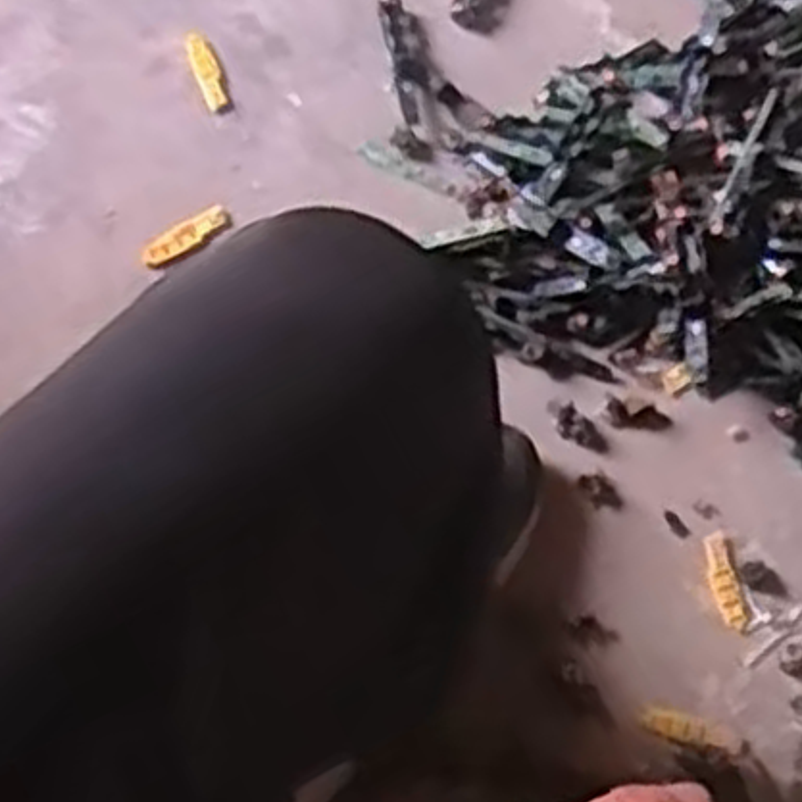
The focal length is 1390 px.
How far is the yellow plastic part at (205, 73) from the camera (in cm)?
96.4
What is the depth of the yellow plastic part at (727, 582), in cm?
86.3
